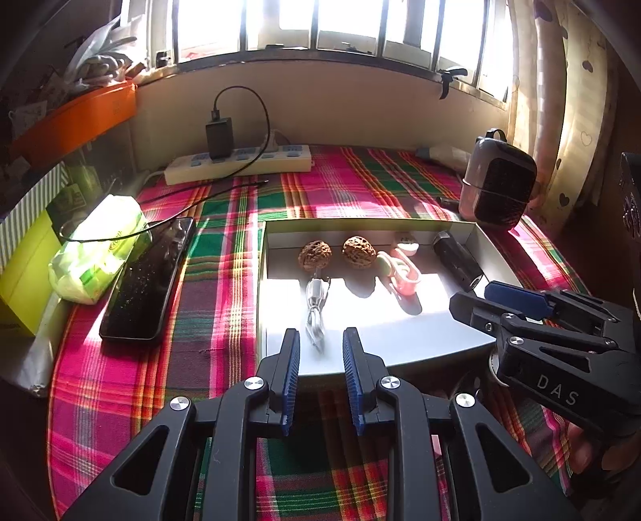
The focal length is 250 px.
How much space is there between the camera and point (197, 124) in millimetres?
391

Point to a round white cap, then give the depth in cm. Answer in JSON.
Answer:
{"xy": [407, 242], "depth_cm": 23.4}

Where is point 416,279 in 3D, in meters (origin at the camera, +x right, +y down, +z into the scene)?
(0.086, 0.006, 0.210)

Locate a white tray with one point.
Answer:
[263, 280]

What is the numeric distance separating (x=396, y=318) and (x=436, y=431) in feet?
0.449

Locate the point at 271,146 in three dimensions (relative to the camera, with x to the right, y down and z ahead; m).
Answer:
(-0.083, -0.216, 0.377)

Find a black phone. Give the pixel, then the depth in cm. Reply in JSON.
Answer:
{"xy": [148, 280], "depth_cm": 19.3}

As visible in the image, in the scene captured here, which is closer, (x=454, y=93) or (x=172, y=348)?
(x=172, y=348)

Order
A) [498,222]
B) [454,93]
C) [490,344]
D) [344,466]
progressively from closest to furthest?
1. [344,466]
2. [490,344]
3. [498,222]
4. [454,93]

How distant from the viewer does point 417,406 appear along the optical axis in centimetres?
6.5

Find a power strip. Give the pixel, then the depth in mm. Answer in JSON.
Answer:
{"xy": [240, 164], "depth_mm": 354}

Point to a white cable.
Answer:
(315, 308)

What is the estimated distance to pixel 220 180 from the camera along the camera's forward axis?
13.90 inches

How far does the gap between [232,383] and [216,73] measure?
0.513 metres

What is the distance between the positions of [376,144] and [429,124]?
0.148 meters

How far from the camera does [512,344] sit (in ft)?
0.243

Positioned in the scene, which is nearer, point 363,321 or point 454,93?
point 363,321

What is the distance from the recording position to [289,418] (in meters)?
0.072

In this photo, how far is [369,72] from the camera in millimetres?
377

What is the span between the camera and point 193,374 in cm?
15.3

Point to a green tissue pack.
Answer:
[100, 249]

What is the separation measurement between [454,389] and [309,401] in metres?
0.099

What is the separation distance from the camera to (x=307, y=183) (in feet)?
1.152
